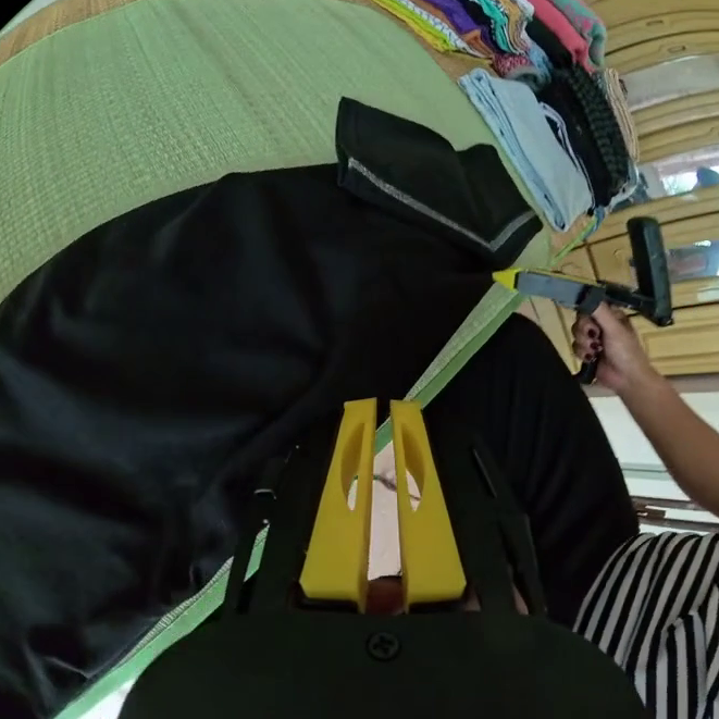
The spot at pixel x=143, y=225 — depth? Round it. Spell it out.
nineteen centimetres
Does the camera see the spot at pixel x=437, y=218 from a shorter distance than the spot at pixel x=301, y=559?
nope
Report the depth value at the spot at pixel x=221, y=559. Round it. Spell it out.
nineteen centimetres
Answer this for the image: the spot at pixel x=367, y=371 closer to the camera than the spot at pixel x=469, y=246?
yep
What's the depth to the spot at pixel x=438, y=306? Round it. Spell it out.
thirty-three centimetres
